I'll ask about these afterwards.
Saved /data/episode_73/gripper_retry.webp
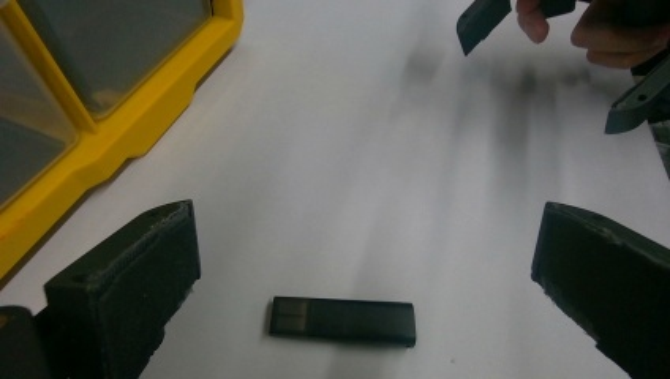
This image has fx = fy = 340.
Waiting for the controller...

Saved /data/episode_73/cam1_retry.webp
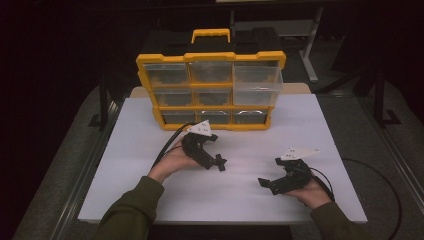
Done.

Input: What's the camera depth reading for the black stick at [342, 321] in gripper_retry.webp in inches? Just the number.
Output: 5.6
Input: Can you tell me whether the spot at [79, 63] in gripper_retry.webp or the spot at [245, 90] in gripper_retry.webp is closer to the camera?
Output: spot at [79, 63] in gripper_retry.webp
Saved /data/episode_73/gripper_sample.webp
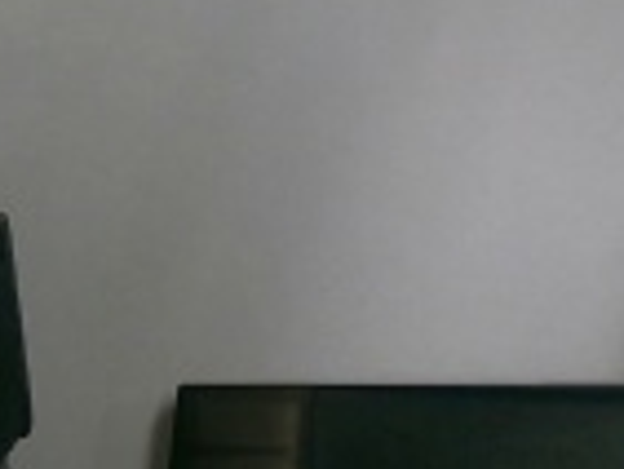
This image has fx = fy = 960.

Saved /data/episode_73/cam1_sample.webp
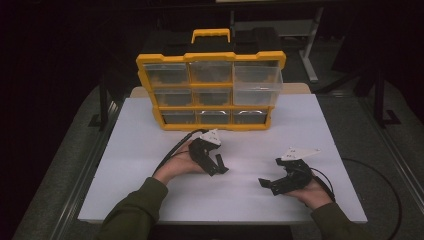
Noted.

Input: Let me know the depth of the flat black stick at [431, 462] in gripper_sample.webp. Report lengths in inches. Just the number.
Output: 4.3
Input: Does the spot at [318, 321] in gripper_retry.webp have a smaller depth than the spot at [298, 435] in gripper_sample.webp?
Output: no
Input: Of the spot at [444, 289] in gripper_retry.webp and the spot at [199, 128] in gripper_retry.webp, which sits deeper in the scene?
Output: spot at [199, 128] in gripper_retry.webp
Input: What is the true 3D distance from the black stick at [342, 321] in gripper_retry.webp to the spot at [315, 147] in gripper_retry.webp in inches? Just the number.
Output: 4.2
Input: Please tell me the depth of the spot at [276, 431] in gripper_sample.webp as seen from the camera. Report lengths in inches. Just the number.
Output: 4.4
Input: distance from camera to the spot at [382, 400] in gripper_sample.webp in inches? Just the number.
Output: 4.5
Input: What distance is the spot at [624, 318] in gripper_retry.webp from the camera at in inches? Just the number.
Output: 2.6
